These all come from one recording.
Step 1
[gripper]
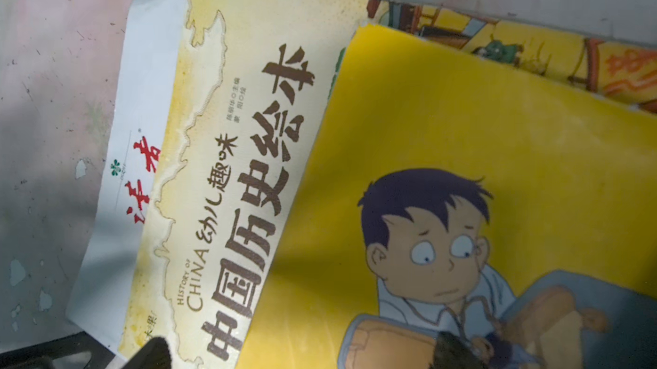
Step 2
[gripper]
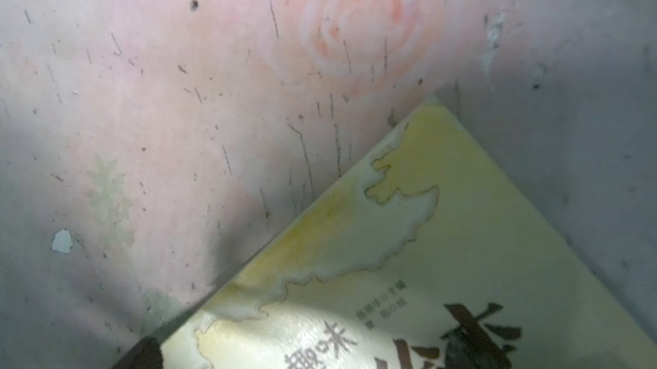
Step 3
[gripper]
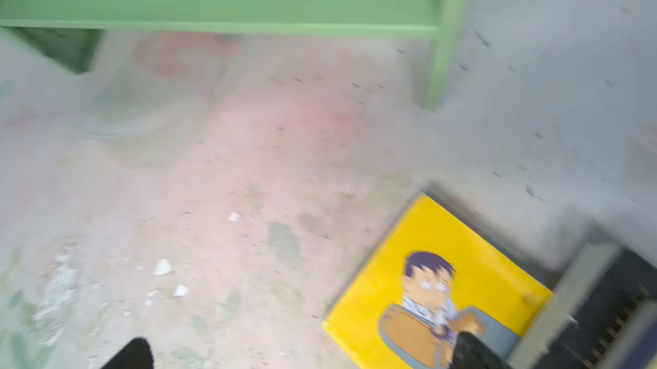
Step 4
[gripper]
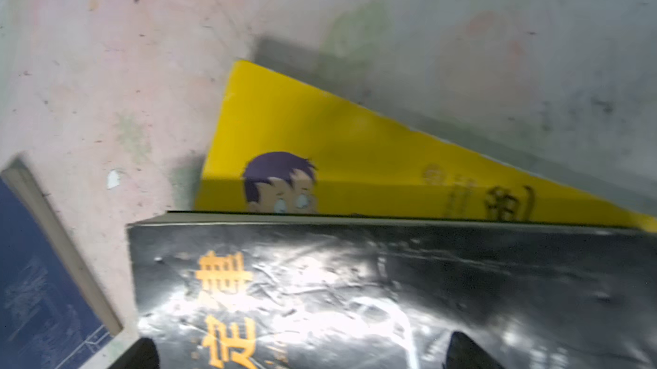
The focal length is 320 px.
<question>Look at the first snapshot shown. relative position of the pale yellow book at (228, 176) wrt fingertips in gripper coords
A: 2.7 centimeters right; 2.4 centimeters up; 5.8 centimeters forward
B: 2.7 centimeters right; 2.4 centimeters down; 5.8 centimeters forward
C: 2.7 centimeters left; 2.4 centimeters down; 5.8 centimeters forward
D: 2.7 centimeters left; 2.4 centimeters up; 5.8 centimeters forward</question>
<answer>D</answer>
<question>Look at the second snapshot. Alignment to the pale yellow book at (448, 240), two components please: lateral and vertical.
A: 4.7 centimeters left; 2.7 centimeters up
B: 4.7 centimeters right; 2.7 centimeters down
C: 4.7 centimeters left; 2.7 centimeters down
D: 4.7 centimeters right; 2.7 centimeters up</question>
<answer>D</answer>
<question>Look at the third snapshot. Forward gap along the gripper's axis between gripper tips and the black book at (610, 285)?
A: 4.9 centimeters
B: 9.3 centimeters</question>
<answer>B</answer>
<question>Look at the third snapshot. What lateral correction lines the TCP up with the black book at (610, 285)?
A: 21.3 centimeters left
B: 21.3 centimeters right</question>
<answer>B</answer>
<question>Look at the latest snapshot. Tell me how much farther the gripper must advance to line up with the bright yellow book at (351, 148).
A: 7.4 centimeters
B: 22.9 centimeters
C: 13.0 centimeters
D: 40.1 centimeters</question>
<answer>A</answer>
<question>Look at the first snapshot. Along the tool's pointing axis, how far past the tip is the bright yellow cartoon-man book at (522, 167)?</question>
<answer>1.9 centimeters.</answer>
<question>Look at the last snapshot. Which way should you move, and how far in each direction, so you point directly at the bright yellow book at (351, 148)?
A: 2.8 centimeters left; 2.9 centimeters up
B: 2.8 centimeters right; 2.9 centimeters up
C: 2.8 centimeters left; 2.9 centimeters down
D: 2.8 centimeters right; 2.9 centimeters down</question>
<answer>B</answer>
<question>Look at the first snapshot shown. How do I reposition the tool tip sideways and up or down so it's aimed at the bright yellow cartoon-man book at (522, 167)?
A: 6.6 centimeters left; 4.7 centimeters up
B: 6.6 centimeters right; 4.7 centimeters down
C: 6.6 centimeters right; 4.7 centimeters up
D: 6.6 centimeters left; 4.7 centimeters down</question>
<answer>C</answer>
